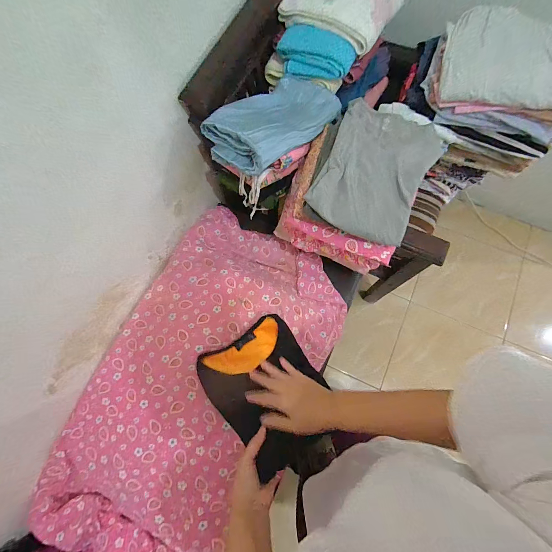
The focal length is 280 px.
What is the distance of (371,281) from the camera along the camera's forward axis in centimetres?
122.9

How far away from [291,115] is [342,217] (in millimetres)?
252

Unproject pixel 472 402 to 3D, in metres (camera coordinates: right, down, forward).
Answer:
(0.209, 0.134, 0.297)

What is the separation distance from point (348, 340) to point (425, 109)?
893 mm

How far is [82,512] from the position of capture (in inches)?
25.26

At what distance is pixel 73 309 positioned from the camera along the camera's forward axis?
0.577 meters

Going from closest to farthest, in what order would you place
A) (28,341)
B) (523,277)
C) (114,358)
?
(28,341) < (114,358) < (523,277)

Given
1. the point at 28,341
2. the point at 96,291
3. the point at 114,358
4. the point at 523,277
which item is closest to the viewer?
the point at 28,341

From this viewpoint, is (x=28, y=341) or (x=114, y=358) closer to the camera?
(x=28, y=341)

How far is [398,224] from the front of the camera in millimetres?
531

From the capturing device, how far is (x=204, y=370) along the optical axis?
0.595 m

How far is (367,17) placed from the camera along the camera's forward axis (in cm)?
63.2

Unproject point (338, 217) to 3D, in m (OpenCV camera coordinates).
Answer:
(0.122, -0.113, 0.549)

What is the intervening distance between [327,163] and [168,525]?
824 millimetres

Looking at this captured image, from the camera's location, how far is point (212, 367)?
1.950 feet

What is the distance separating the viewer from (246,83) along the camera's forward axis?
26.75 inches

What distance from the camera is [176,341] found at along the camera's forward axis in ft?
2.171

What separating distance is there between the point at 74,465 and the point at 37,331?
0.367 meters

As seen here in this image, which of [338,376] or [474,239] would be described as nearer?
[338,376]

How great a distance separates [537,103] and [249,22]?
0.624 metres

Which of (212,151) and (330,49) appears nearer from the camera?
(212,151)

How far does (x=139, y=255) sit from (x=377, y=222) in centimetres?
54.6

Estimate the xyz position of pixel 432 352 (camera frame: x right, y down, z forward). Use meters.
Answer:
(0.630, 0.307, 1.126)
